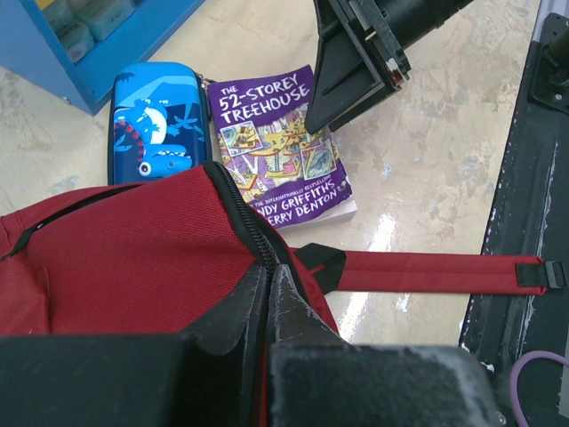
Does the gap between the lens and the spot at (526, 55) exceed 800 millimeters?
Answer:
No
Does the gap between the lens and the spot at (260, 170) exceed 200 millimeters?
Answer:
Yes
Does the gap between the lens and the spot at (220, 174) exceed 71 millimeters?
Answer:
Yes
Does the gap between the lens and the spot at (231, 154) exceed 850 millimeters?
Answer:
No
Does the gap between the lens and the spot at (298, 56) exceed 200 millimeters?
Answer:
Yes
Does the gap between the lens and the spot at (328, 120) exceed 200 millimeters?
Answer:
Yes
